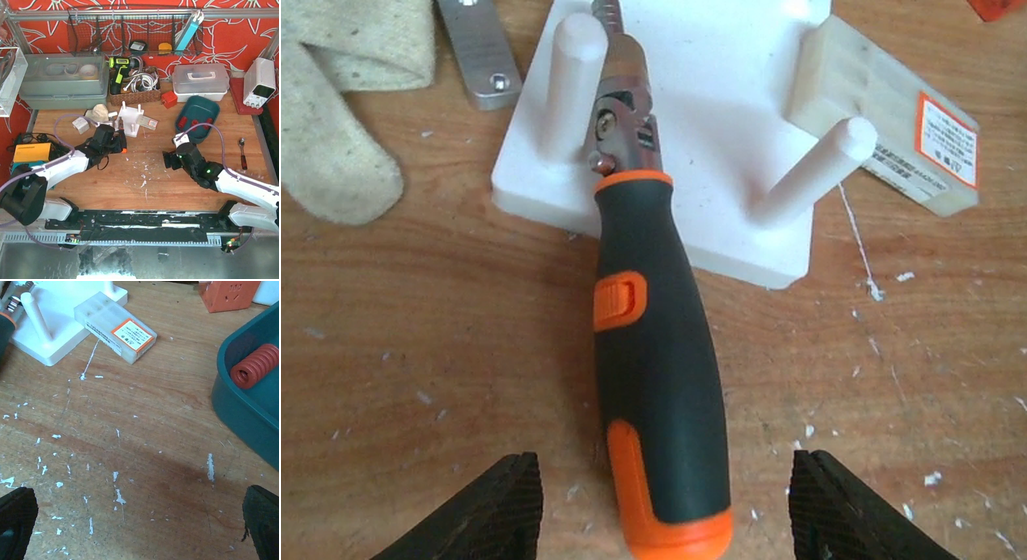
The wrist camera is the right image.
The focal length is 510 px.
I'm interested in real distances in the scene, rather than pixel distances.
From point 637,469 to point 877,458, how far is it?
10.7cm

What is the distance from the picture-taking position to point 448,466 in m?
0.155

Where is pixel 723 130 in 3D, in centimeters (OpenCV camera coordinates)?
(2.8, -6.0, 20.5)

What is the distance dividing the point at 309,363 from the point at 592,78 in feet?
0.393

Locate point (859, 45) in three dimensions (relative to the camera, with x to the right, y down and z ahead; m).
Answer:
(0.087, -0.099, 0.216)

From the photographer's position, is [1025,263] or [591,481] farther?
[1025,263]

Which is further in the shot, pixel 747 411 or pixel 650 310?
pixel 747 411

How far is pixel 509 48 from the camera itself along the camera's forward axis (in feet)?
0.652

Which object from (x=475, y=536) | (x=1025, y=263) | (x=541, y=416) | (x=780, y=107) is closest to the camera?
(x=475, y=536)

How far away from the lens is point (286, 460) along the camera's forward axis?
0.145 meters

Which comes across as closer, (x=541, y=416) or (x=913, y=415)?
(x=541, y=416)

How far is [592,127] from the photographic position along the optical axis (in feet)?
0.573

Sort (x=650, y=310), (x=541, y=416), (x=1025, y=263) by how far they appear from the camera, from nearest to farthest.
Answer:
(x=650, y=310), (x=541, y=416), (x=1025, y=263)

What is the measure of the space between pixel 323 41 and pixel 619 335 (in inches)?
5.39

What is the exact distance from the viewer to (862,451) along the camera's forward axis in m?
0.192

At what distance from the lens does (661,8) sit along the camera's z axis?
216mm

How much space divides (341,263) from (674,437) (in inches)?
4.75

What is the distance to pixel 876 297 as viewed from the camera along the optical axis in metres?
0.217

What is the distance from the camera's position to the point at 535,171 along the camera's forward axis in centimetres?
17.8

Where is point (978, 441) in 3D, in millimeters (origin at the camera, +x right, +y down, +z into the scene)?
(135, 68, 207)

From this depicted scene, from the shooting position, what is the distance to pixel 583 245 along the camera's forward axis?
0.190 metres

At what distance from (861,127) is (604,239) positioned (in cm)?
8.1

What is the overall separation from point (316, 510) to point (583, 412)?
8.0 centimetres
